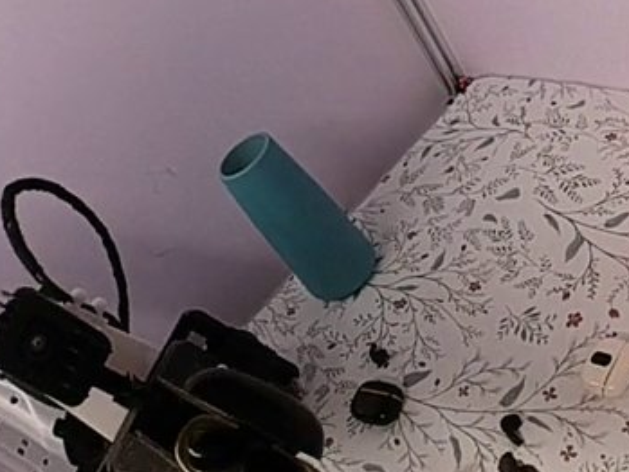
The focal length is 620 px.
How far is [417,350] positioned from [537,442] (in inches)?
7.11

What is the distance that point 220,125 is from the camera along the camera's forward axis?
803 mm

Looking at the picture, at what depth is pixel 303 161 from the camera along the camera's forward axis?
34.69 inches

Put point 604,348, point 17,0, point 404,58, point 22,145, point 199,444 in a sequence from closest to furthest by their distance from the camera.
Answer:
point 199,444, point 604,348, point 17,0, point 22,145, point 404,58

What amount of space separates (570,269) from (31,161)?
62.1cm

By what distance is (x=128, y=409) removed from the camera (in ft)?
0.881

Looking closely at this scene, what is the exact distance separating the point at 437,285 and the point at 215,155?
34.2 cm

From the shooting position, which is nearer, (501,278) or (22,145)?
(501,278)

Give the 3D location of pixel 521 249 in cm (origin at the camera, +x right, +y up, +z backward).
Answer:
(22.3, -1.6, -63.8)

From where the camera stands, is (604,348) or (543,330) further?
(543,330)

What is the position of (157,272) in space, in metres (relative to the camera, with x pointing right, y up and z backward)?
(-0.210, -0.051, -0.809)

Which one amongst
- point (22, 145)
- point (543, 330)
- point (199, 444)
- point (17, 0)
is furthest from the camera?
point (22, 145)

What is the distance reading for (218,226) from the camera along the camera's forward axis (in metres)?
0.839

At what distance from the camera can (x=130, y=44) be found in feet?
2.336

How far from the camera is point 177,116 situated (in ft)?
2.522

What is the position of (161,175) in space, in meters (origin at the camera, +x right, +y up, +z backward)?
(-0.199, 0.076, -0.778)

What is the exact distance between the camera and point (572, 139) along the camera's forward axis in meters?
0.703

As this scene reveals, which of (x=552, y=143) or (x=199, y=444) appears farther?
(x=552, y=143)

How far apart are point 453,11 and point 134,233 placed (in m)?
0.554

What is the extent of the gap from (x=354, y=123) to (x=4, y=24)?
0.517 m

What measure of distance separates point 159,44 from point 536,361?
1.869ft

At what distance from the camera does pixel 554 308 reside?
0.562 m

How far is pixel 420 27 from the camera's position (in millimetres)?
912
